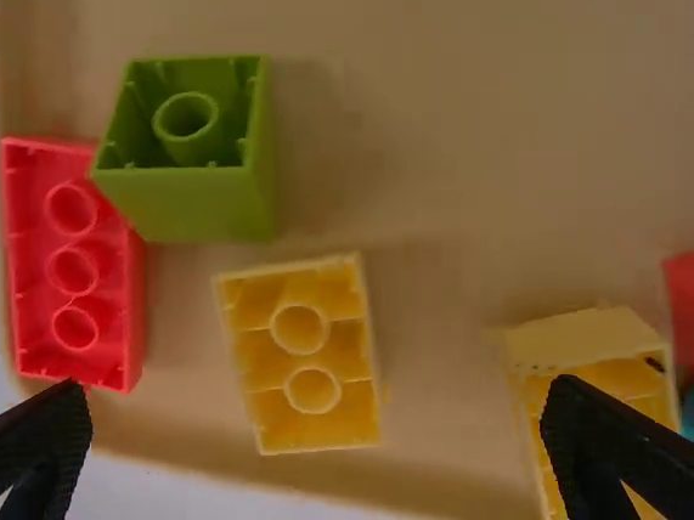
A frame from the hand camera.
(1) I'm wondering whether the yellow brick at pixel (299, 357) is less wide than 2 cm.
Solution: nope
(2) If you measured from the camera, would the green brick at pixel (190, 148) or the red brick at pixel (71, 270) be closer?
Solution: the green brick
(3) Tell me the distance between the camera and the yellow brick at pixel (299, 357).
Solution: roughly 11.3 cm
